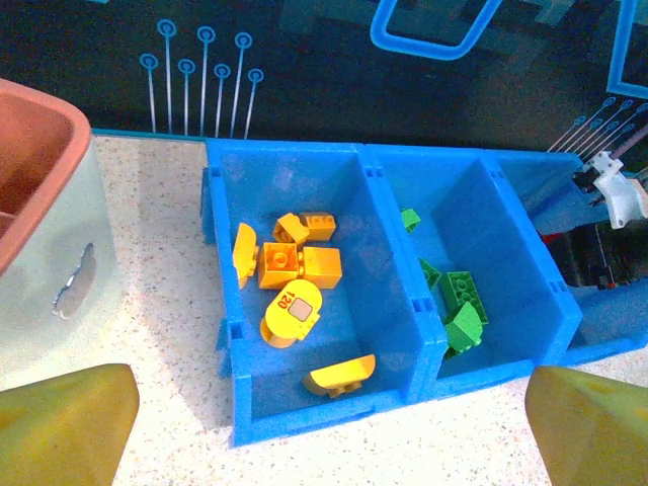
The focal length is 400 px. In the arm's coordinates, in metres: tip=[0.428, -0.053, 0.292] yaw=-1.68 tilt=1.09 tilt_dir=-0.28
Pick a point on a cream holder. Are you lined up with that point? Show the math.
Cream holder: at (51, 234)
Where the gripper would land, going straight down: (222, 469)
Gap right in the picture ≈ -0.111 m
Gap up in the picture ≈ 0.084 m
Picture right, in the arm's axes = (cos(yaw), sin(yaw)) = (cos(-1.68), sin(-1.68)) = (-0.109, -0.994)
Picture up, in the arm's axes = (-sin(yaw), cos(yaw)) = (0.994, -0.109)
Move = gap right × picture right + gap up × picture up = -0.111 × (-0.109, -0.994) + 0.084 × (0.994, -0.109) = (0.096, 0.101) m
New position = tip + move = (0.428, -0.053) + (0.096, 0.101) = (0.524, 0.048) m
Distance to move = √(0.096² + 0.101²) = 0.139 m
Lined up (within 0.02 m)? 0.139 ≥ 0.02, so no
